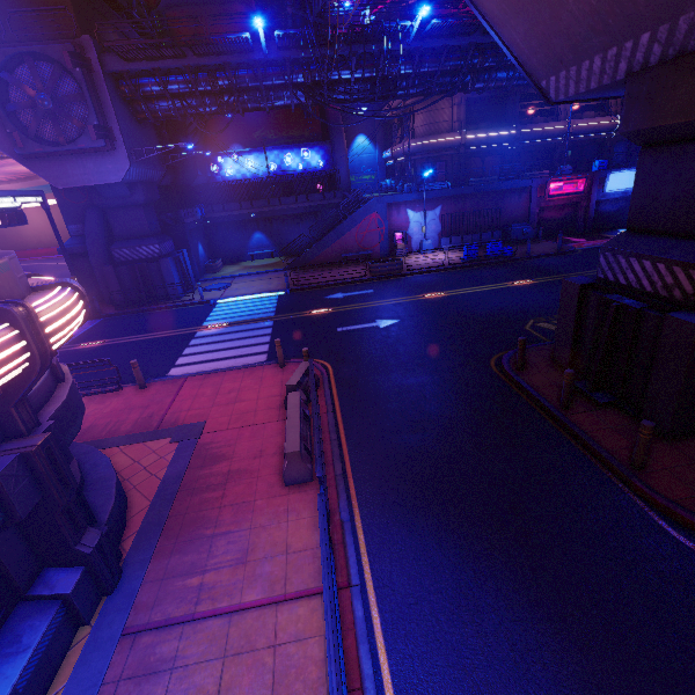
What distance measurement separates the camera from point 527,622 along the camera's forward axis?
5.35m

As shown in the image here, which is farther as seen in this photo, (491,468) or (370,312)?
(370,312)

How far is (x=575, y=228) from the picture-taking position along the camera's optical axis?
105 ft

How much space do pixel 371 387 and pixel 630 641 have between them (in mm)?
7996

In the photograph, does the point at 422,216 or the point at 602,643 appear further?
the point at 422,216

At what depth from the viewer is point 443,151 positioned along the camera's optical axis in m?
33.0

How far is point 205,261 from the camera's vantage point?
32363 mm

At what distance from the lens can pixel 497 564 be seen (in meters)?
6.16

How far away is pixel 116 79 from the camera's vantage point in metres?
19.3

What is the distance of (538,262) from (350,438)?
20.7 metres

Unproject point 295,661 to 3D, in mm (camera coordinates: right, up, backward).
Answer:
(-691, -4258, -5111)

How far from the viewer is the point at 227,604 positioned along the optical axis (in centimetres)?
594

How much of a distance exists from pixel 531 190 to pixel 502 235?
4.12 metres

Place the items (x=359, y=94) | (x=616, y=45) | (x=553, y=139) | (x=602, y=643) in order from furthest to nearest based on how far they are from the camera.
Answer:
(x=553, y=139)
(x=359, y=94)
(x=616, y=45)
(x=602, y=643)

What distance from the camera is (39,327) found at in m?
5.09

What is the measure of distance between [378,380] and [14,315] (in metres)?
9.23

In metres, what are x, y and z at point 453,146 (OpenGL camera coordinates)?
(9.47, 17.91, -32.50)

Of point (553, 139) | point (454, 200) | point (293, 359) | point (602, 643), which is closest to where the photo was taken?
point (602, 643)

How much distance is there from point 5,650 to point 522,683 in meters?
6.71

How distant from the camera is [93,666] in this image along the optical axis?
17.6 ft

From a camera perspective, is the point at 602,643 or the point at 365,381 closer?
the point at 602,643

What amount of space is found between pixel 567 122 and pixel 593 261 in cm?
1834

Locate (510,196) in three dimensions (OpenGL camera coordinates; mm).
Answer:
(13282, 12323, -29674)
